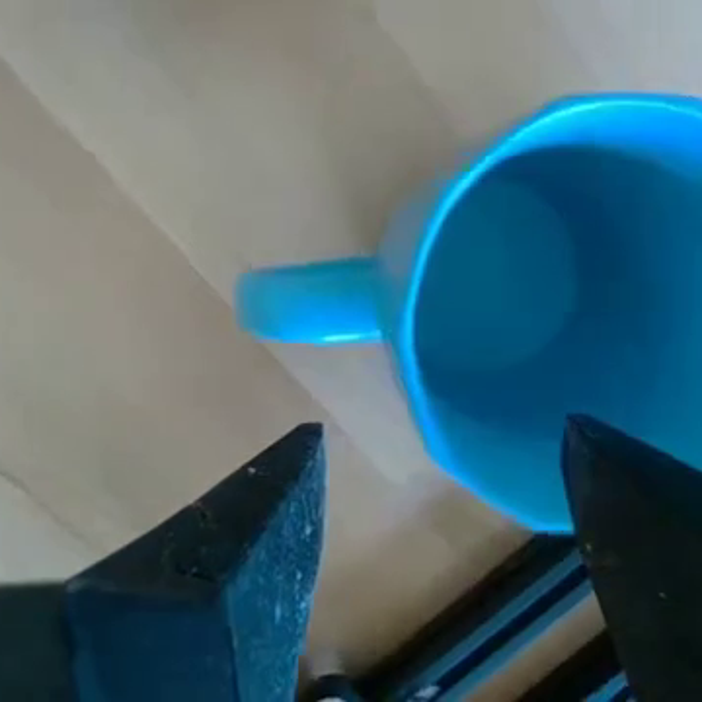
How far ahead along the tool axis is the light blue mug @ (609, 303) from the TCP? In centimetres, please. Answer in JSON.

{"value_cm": 8.9}

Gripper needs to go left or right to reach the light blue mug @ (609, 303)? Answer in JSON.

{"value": "right"}

